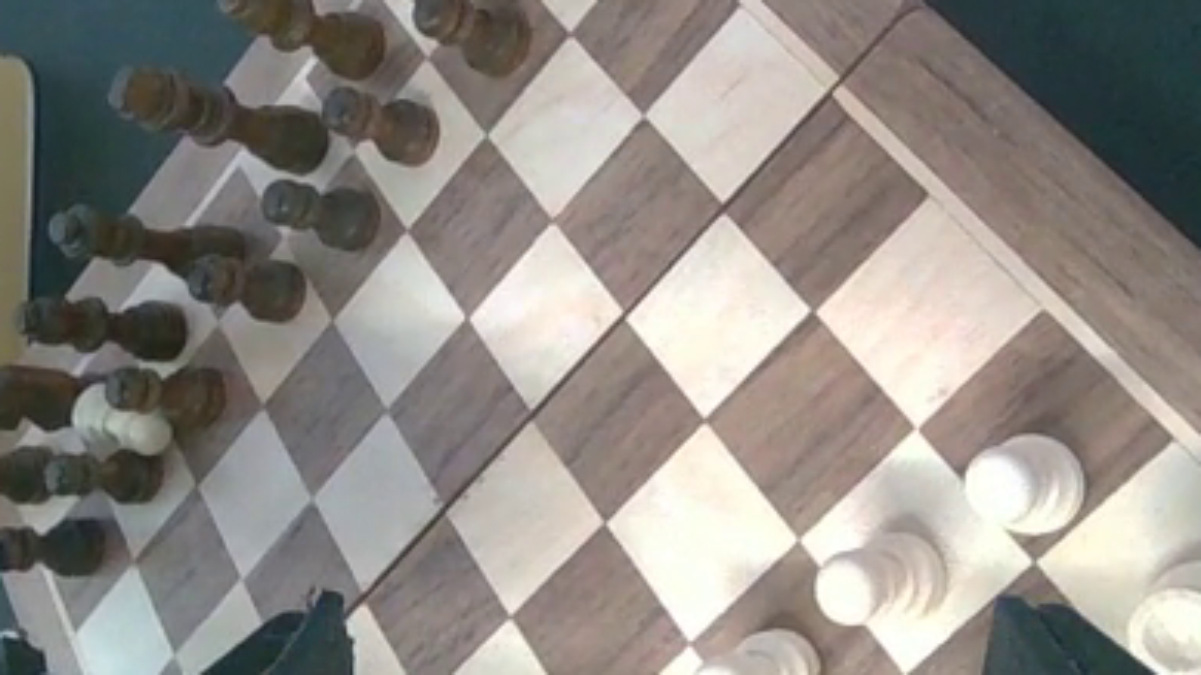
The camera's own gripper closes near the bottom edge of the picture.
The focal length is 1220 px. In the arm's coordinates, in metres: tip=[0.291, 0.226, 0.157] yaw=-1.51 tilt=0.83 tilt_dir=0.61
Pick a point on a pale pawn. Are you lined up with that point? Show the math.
Pale pawn: at (883, 580)
Spot straight below the gripper: (1075, 588)
Error right in the picture ≈ -0.020 m
Error up in the picture ≈ 0.003 m
Picture right, in the arm's axes = (cos(yaw), sin(yaw)) = (cos(-1.51), sin(-1.51)) = (0.061, -0.998)
Picture up, in the arm's axes = (-sin(yaw), cos(yaw)) = (0.998, 0.061)
Move = error right × picture right + error up × picture up = -0.020 × (0.061, -0.998) + 0.003 × (0.998, 0.061) = (0.002, 0.020) m
Target = tip + move = (0.291, 0.226) + (0.002, 0.020) = (0.293, 0.246) m
Length of the move = √(0.002² + 0.020²) = 0.02010 m
Lined up (within 0.02 m)? 0.02010 ≥ 0.02, so no
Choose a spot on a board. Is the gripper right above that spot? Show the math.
Board: at (704, 301)
Spot straight below the gripper: (1075, 588)
Error right in the picture ≈ -0.062 m
Error up in the picture ≈ 0.056 m
Picture right, in the arm's axes = (cos(yaw), sin(yaw)) = (cos(-1.51), sin(-1.51)) = (0.061, -0.998)
Picture up, in the arm's axes = (-sin(yaw), cos(yaw)) = (0.998, 0.061)
Move = error right × picture right + error up × picture up = -0.062 × (0.061, -0.998) + 0.056 × (0.998, 0.061) = (0.052, 0.065) m
Target = tip + move = (0.291, 0.226) + (0.052, 0.065) = (0.343, 0.291) m
Length of the move = √(0.052² + 0.065²) = 0.083 m
Lined up (within 0.02 m)? 0.083 ≥ 0.02, so no
